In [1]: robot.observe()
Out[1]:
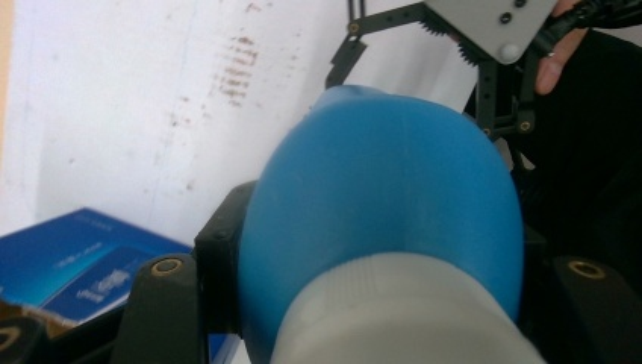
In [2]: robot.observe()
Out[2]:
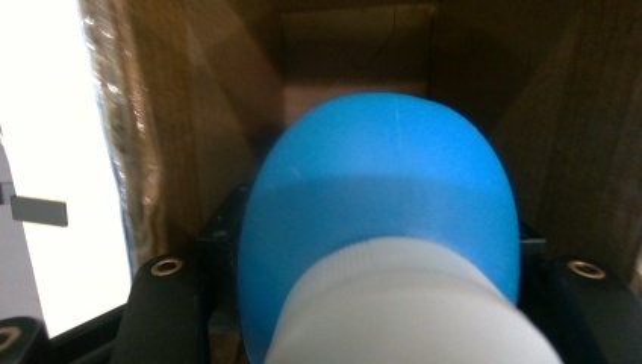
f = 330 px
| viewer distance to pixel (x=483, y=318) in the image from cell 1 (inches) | 1.8 |
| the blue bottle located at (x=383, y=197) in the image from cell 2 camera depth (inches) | 2.7 |
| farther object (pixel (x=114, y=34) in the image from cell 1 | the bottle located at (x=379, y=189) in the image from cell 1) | pixel (x=114, y=34) in the image from cell 1 |
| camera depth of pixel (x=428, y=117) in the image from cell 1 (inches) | 2.8 |
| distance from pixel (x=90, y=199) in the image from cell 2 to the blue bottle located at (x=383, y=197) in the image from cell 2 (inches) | 10.7 |
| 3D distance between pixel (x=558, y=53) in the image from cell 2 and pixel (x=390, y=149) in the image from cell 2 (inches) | 2.7 |
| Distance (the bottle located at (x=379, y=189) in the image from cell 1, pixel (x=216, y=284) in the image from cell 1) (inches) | 1.8 |
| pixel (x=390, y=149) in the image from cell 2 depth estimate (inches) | 2.8 |
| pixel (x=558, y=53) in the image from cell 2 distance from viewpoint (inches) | 3.9 |
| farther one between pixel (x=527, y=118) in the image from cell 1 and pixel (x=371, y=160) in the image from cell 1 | pixel (x=527, y=118) in the image from cell 1 |
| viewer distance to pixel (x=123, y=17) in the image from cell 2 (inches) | 2.8 |
